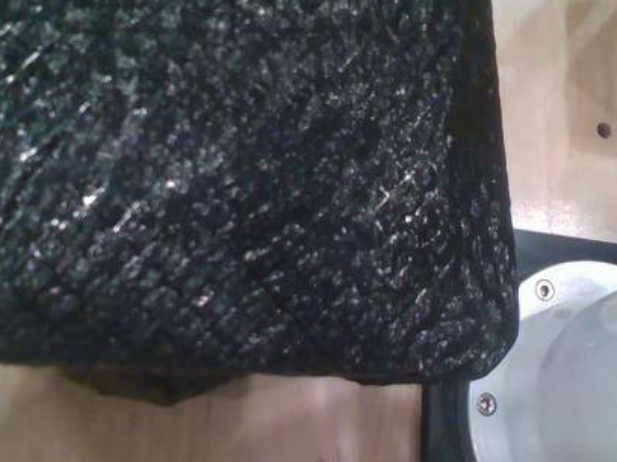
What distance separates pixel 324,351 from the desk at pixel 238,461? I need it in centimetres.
10.4 cm
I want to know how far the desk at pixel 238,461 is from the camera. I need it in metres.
0.323 m
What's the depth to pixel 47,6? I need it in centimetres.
22.8 cm
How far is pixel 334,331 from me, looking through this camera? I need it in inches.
9.4 in
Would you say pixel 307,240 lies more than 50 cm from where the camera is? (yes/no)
no
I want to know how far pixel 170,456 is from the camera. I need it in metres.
0.315 m
